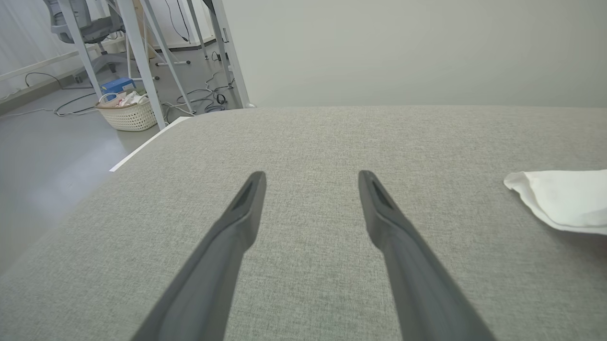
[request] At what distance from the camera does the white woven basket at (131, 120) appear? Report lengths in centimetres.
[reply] 115.0 centimetres
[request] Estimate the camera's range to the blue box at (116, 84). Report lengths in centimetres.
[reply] 127.9 centimetres
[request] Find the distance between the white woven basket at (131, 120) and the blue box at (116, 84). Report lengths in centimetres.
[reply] 33.3 centimetres
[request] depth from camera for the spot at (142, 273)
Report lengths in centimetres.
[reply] 18.8 centimetres
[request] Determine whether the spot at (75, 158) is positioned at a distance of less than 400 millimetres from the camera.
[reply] no
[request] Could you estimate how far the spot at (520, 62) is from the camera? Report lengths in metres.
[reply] 0.454 metres
